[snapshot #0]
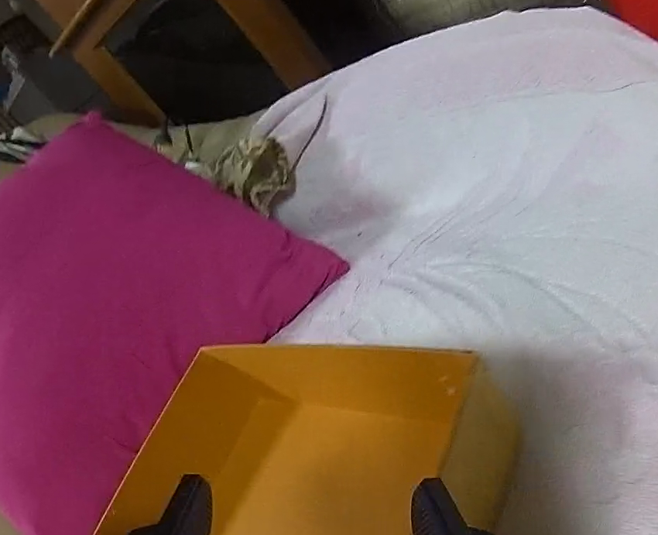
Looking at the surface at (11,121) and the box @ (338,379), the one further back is the surface at (11,121).
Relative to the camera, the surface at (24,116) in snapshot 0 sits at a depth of three hundred sixty-eight centimetres.
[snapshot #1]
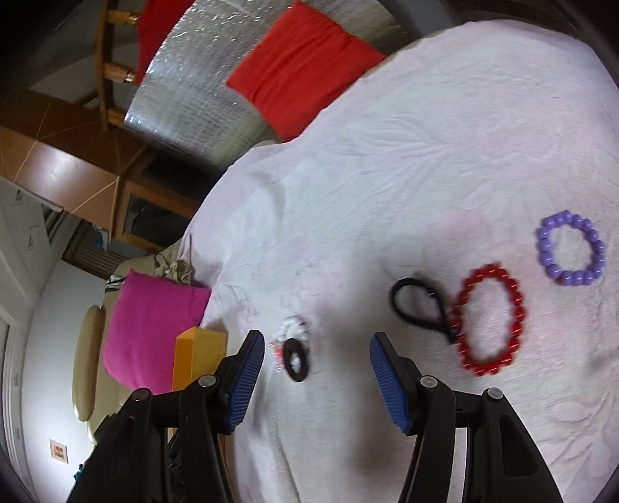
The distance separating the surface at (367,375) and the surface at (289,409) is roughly eleven centimetres.
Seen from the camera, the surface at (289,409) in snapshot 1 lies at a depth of twenty-three centimetres.
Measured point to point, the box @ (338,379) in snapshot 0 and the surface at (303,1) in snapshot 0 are seventy-four centimetres apart.
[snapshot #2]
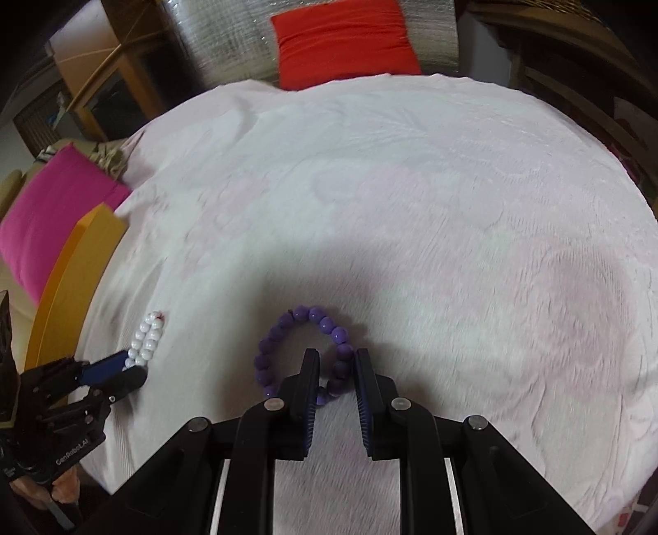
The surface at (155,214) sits twenty-eight centimetres from the camera.
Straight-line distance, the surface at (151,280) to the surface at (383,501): twenty-seven centimetres.
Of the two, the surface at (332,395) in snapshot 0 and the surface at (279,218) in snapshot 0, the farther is the surface at (279,218) in snapshot 0.
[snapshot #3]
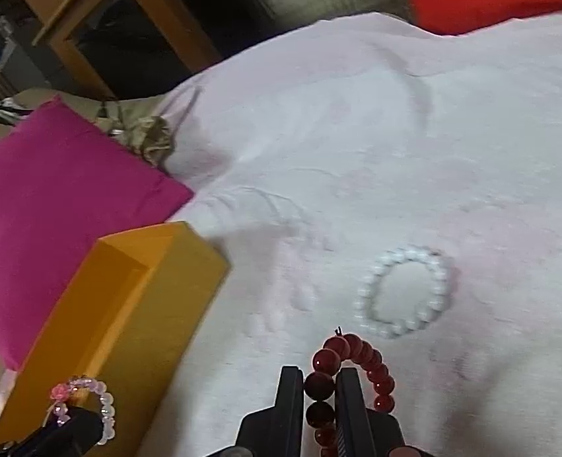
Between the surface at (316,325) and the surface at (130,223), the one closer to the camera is the surface at (316,325).
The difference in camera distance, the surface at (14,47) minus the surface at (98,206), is two hundred eighty centimetres.
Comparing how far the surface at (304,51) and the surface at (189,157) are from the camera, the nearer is the surface at (304,51).
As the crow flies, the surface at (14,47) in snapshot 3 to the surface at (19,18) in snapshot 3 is thirty-five centimetres.
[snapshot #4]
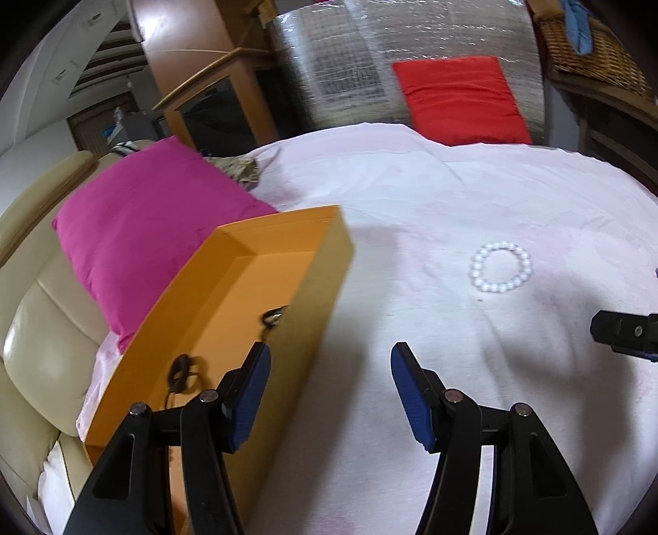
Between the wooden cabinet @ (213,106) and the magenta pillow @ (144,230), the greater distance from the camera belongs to the wooden cabinet.
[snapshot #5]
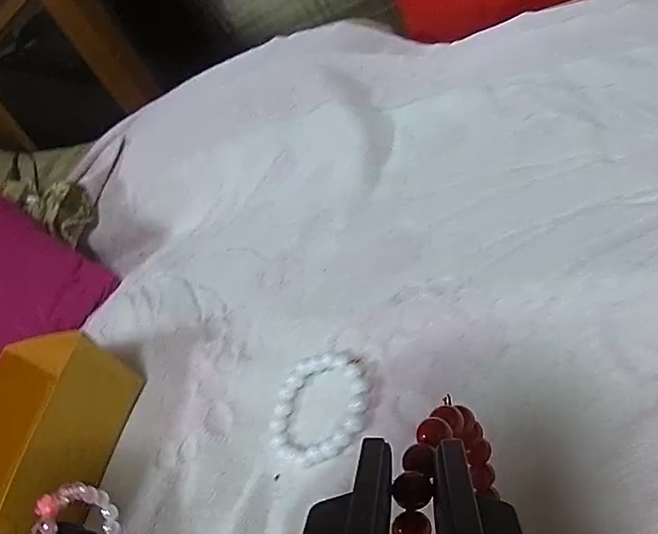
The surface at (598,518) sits sixteen centimetres from the camera.
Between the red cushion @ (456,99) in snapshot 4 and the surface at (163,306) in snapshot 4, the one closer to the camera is the surface at (163,306) in snapshot 4.
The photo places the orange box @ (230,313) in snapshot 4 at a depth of twenty-nine centimetres.
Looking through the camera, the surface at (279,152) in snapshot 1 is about fifty-one centimetres away.
